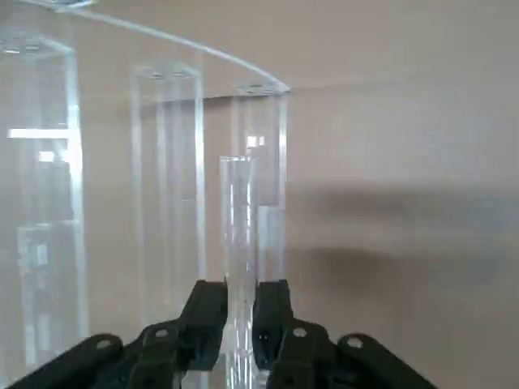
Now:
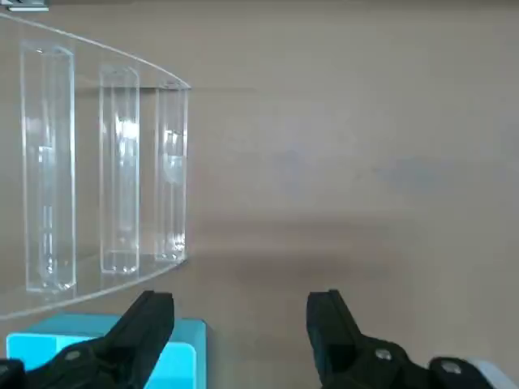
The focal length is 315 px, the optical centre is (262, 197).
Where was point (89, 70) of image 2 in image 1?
[140, 80]
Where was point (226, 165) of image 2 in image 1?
[352, 224]
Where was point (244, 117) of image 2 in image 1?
[387, 136]
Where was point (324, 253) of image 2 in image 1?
out of view
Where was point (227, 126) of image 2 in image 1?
[354, 155]
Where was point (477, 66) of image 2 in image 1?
out of view
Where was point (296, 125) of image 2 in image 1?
[501, 147]
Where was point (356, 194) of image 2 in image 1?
out of view
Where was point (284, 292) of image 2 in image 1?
out of view
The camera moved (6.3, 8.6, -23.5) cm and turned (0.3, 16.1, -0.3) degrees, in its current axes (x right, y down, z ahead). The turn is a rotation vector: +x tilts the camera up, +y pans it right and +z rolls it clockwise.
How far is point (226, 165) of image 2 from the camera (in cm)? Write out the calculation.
Same point in image 1: (352, 224)
Lens distortion: small
Without the rotation = (352, 224) rotated by (-0.3, -16.1, 0.3) degrees = (261, 225)
Shift in y = 225 - 165 = 60 px
Pixels from centre = 225 - 197 = 28 px
Depth = (focal length * move down - pixels from centre * move ahead) / shift = (315 * 8.6 - 28 * (-23.5)) / 60 = (2709 - (-658)) / 60 = 3367 / 60 = 56.1 cm
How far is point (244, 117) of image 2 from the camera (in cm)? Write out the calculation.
Same point in image 1: (387, 136)
Lens distortion: small
Without the rotation = (387, 136) rotated by (-0.3, -16.1, 0.3) degrees = (293, 142)
Shift in x = 293 - 244 = 49 px
Pixels from centre = 293 - 262 = 31 px
Depth = (focal length * move right - pixels from centre * move ahead) / shift = (315 * 6.3 - 31 * (-23.5)) / 49 = (1984.5 - (-728.5)) / 49 = 2713 / 49 = 55.4 cm
